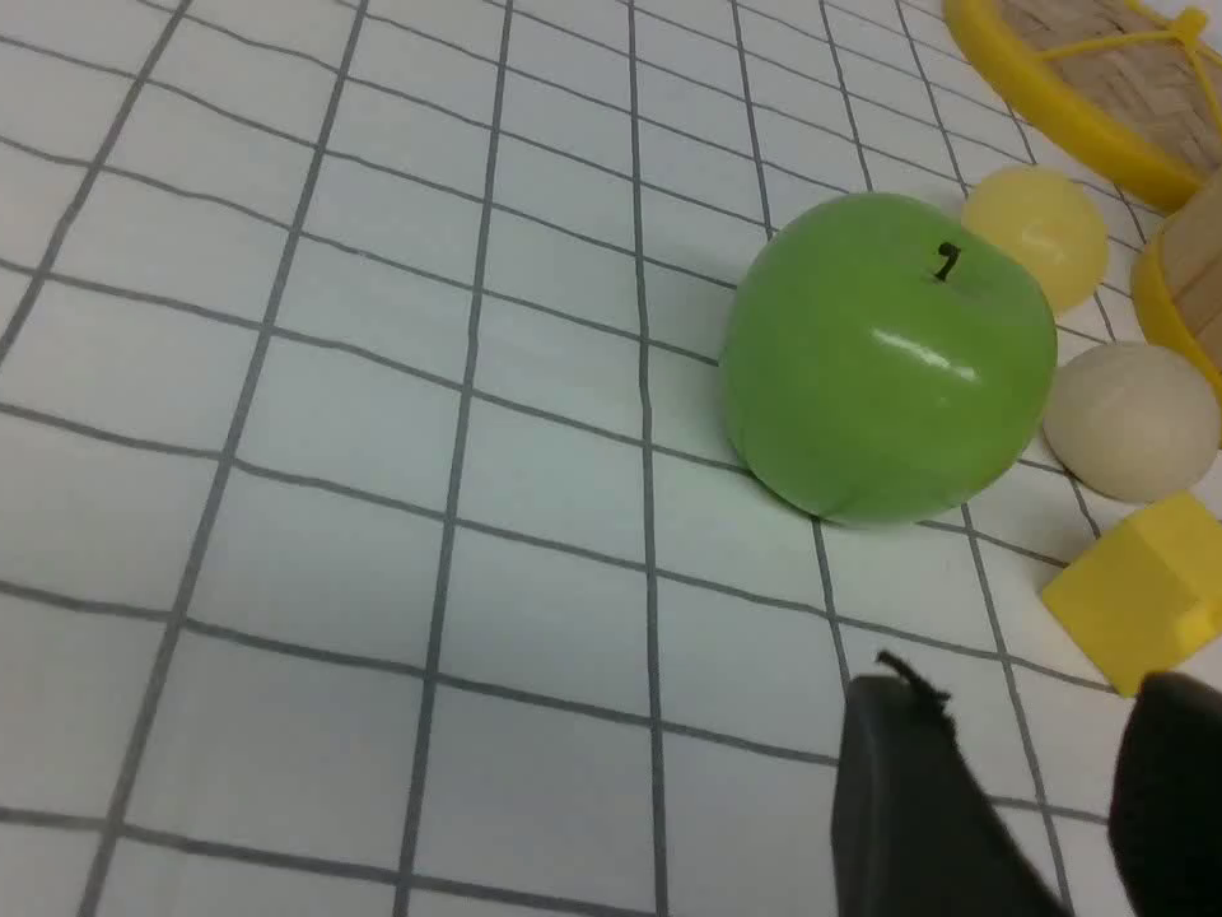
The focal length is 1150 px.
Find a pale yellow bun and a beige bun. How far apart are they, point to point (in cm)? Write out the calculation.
Pale yellow bun: pixel (1036, 233), depth ≈ 38.2 cm
Beige bun: pixel (1133, 420), depth ≈ 33.7 cm
Difference across the image ≈ 6.5 cm
Depth difference = 38.2 − 33.7 = 4.5 cm
Distance = √(difference across the image² + depth difference²) = √(6.5² + 4.5²) = 7.9 cm
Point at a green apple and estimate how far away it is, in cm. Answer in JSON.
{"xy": [886, 357], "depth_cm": 25.1}
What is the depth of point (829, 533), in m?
0.295
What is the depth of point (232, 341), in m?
0.264
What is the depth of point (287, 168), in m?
0.310
